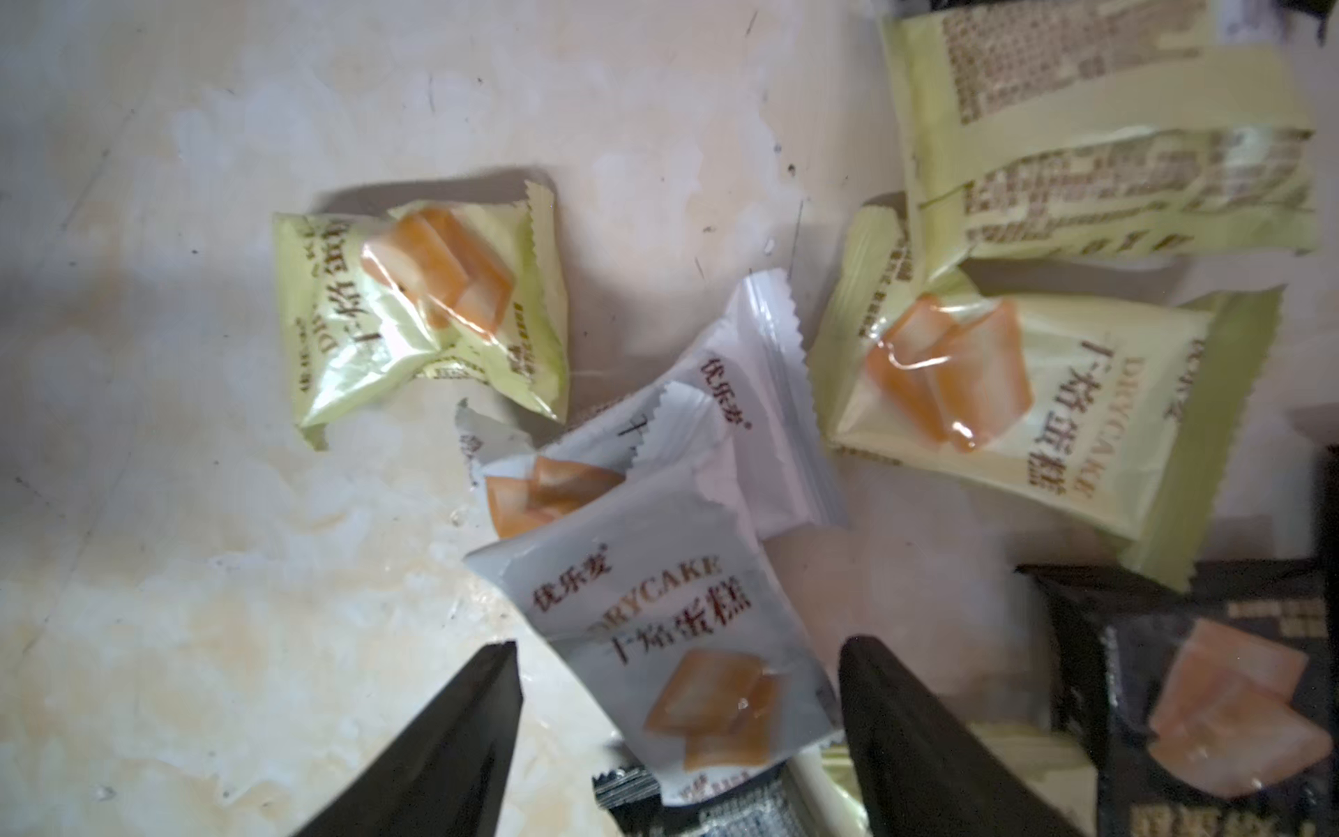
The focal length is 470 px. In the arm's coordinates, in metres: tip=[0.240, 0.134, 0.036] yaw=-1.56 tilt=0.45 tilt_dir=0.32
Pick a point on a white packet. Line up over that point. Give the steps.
White packet: at (653, 600)
Where the gripper would land: (675, 679)
Offset right in the picture ~ -0.005 m
Offset up in the picture ~ 0.017 m
Picture right, in the arm's axes = (cos(yaw), sin(yaw)) = (cos(-1.56), sin(-1.56)) = (0.011, -1.000)
Picture up, in the arm's axes = (-sin(yaw), cos(yaw)) = (1.000, 0.011)
Move = offset right * picture right + offset up * picture up = -0.005 * (0.011, -1.000) + 0.017 * (1.000, 0.011) = (0.017, 0.005) m
New position = tip + move = (0.240, 0.134) + (0.017, 0.005) = (0.257, 0.139) m
Distance to move = sqrt(0.017**2 + 0.005**2) = 0.018 m
Already lined up (within 0.02 m)? 0.018 < 0.02, so yes
